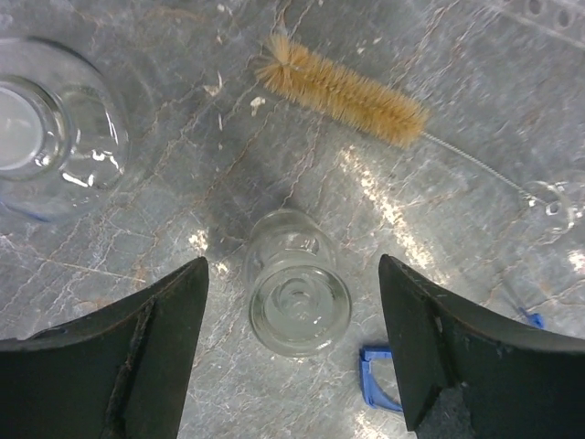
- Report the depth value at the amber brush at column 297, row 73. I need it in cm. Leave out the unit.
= 17.7
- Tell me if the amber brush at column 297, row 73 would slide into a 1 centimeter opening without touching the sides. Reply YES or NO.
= NO
